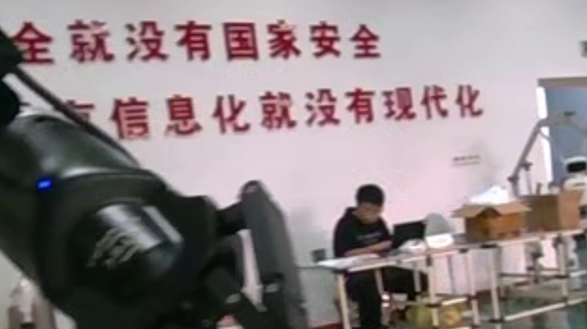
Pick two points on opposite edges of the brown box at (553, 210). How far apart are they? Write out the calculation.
Real span ≈ 33.0 cm
Edges: (529, 210), (578, 210)
Apparent span = 578 - 529 = 49 px
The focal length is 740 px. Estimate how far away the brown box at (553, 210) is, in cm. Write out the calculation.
Depth = focal length · real span / apparent span = 740 · 33.0 / 49 = 498.4 cm
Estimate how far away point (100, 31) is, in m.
4.858
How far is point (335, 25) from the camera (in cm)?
557.2
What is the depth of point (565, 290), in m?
5.445
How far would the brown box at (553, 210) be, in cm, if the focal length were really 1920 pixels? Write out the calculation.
Depth = focal length · real span / apparent span = 1920 · 33.0 / 49 = 1293.1 cm
